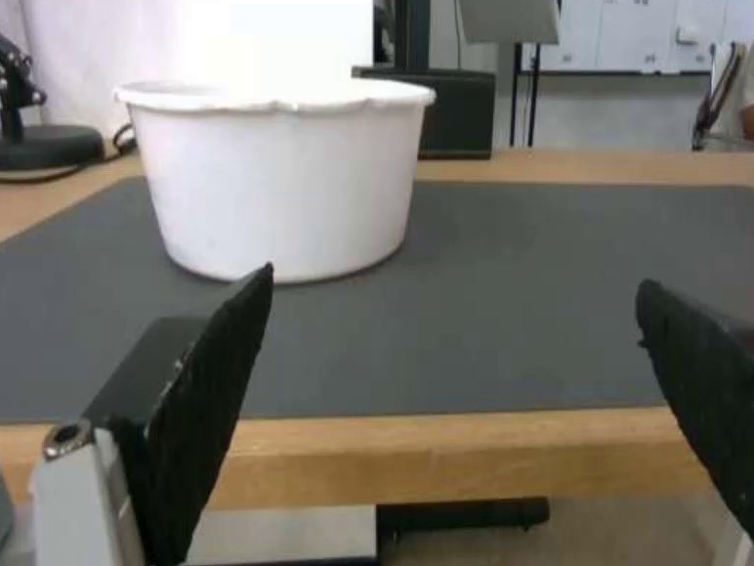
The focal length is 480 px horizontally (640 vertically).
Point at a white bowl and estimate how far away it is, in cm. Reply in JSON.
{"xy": [288, 177], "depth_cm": 29.4}
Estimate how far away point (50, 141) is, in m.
0.593
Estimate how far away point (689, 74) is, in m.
2.862
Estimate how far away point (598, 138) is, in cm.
304.9
